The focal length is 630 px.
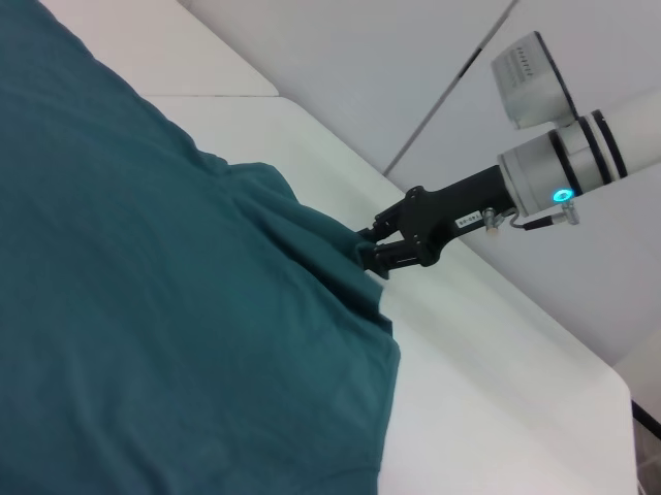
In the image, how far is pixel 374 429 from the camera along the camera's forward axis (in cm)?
41.2

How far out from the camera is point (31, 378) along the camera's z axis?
29.3cm

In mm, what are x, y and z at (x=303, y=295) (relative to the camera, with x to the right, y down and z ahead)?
(-16, 35, 484)

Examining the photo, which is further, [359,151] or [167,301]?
[359,151]

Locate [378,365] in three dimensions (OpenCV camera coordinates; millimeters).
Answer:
(41, 87, 474)

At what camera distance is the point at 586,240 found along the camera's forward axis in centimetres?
76.1

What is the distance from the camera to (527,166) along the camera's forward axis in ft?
1.56

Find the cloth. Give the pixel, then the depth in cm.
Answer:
[156, 309], 37.9 cm

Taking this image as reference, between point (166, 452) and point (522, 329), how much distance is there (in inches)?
19.53

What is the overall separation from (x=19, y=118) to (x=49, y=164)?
5.1cm

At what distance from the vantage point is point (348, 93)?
84.7cm

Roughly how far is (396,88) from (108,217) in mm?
497

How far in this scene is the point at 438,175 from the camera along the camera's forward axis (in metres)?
0.82

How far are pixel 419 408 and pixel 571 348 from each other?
36.1cm

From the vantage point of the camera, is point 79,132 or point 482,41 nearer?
point 79,132

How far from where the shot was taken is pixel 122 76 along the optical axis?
1.992 ft

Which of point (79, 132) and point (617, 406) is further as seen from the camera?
point (617, 406)

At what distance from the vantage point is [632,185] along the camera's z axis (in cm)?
72.3
